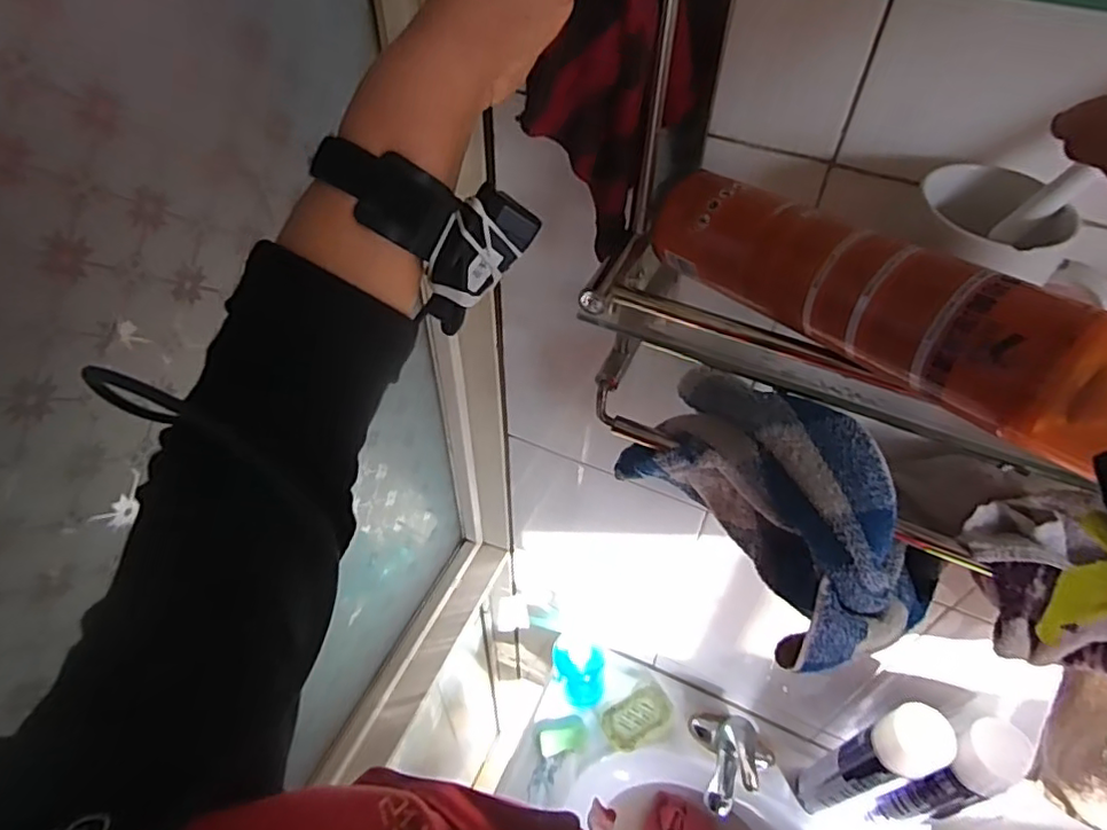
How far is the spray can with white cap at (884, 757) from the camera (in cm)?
78.8
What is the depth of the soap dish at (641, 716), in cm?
99.9
